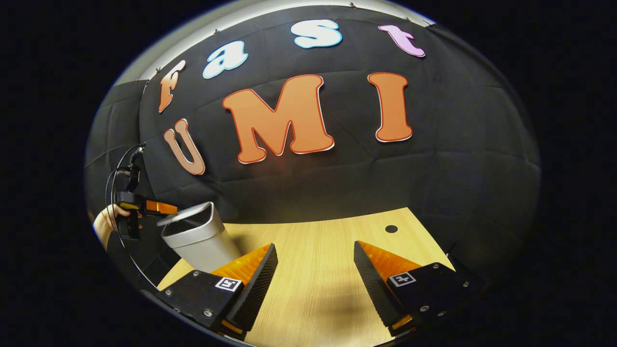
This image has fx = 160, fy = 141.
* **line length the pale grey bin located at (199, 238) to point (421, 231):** 842 mm.
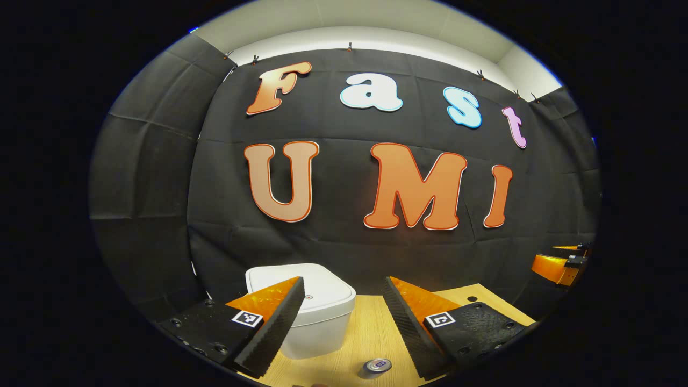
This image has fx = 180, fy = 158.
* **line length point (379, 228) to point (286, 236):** 360 mm.
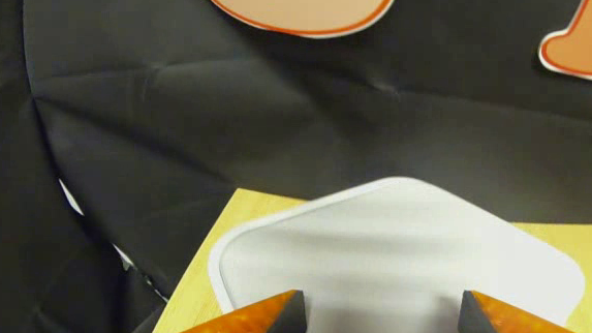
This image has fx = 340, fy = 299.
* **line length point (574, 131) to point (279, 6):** 447 mm.
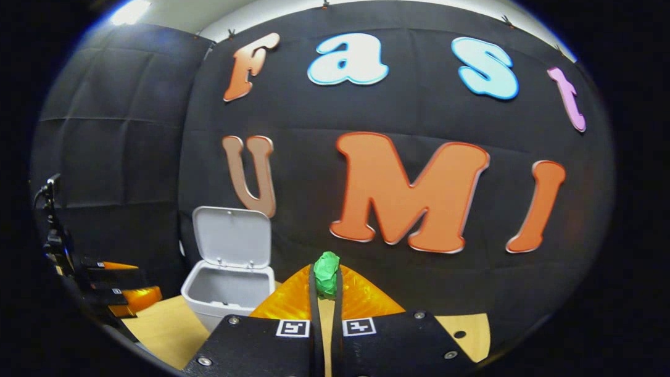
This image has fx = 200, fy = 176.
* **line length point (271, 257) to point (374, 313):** 730 mm.
